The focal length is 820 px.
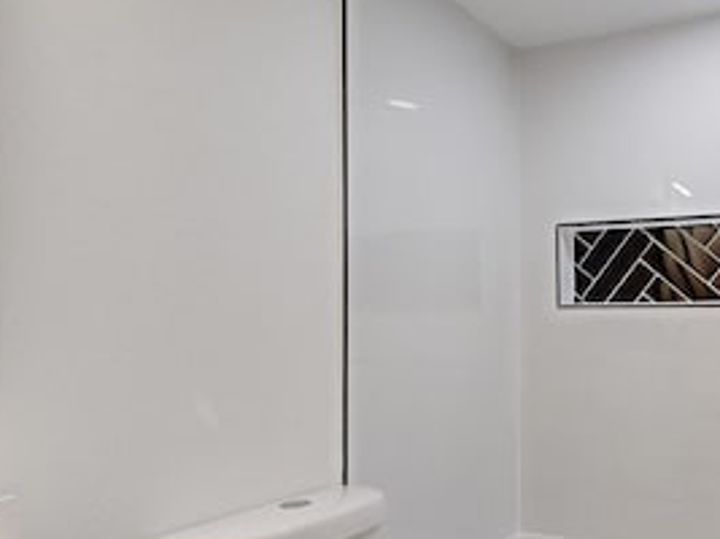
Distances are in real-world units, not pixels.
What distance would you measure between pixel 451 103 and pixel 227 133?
104cm

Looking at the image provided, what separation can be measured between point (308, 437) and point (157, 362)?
490 mm

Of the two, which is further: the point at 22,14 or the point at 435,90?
the point at 435,90

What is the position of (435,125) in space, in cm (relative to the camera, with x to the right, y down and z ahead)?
(24, -43, 248)

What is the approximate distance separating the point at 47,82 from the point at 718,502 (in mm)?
2224

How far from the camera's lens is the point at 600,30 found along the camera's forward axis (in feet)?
9.05

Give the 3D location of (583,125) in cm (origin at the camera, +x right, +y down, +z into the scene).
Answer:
(79, -50, 284)

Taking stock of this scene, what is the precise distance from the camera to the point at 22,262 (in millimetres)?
1330

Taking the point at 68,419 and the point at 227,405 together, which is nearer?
the point at 68,419

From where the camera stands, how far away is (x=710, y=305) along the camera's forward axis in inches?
100

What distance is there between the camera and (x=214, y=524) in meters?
1.57

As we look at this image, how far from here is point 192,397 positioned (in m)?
1.60

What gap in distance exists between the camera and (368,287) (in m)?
2.13

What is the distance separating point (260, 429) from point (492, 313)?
1197 mm

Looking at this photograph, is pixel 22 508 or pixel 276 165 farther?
pixel 276 165

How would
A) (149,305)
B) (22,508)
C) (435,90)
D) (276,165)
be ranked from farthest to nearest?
1. (435,90)
2. (276,165)
3. (149,305)
4. (22,508)

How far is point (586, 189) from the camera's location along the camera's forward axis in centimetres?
282

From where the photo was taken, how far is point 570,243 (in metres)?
2.84

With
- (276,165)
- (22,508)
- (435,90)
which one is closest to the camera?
(22,508)

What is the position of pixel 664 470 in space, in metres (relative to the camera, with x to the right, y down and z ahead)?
(1.00, 0.66, 2.57)

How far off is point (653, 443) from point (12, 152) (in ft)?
6.92

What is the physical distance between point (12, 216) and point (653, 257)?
202 centimetres

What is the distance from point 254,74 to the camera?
1.82m
